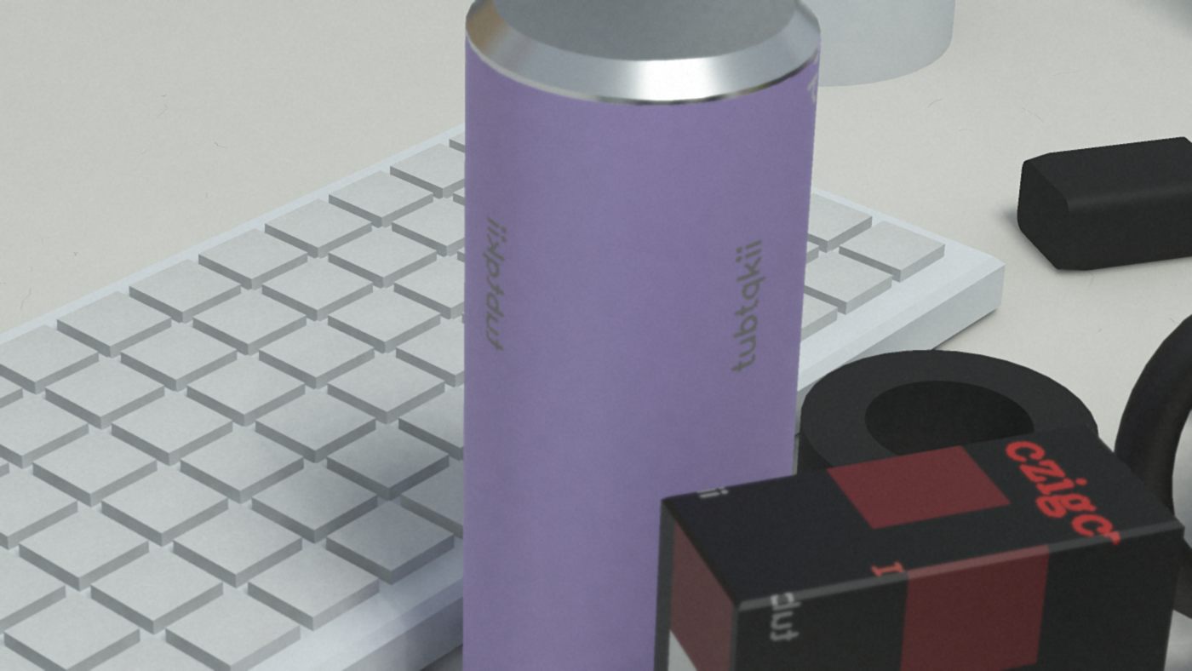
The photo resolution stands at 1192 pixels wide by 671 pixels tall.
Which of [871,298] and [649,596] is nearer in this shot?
[649,596]

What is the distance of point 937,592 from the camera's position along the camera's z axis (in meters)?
0.399

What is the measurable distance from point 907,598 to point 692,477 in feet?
0.204

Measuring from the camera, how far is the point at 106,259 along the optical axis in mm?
648

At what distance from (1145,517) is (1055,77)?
1.145 feet

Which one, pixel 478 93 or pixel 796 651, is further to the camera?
pixel 478 93

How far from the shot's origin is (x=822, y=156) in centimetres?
70.1

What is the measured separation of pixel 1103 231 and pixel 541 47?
0.829ft

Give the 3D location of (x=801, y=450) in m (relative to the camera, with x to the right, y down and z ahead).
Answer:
(0.039, 0.022, 0.558)

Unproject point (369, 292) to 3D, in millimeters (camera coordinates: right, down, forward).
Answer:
(-46, -9, 606)

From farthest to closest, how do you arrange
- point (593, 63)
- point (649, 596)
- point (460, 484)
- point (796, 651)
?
point (460, 484)
point (649, 596)
point (593, 63)
point (796, 651)

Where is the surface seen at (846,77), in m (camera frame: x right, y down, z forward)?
(0.062, -0.064, 0.735)

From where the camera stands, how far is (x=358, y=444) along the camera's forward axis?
551 mm

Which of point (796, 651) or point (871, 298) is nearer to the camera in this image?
point (796, 651)

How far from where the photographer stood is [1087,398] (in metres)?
0.606

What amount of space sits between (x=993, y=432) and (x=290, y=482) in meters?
0.137

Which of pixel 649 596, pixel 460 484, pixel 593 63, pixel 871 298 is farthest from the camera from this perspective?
pixel 871 298

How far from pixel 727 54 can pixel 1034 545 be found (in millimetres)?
83

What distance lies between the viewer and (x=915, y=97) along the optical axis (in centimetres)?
73.2

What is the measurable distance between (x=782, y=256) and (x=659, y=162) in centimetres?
3.0

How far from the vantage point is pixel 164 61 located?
739 mm

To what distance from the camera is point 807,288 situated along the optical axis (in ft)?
1.999

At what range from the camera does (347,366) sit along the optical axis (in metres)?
0.578
